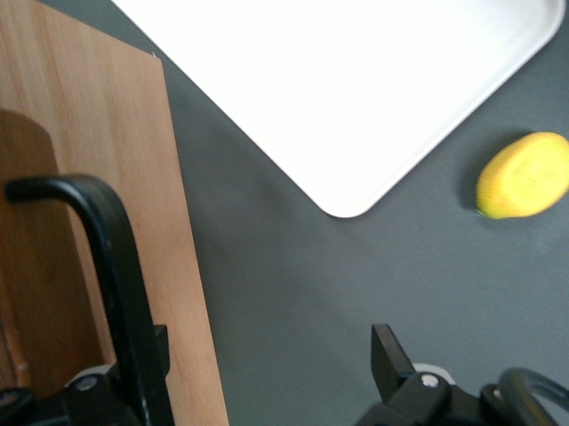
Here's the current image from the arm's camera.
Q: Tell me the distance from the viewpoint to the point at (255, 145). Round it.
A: 37 cm
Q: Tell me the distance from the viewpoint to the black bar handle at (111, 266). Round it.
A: 10 cm
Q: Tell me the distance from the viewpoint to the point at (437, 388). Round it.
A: 9 cm
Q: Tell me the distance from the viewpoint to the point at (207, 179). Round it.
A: 39 cm
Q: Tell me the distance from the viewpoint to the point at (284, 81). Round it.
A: 35 cm
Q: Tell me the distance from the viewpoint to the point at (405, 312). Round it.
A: 37 cm
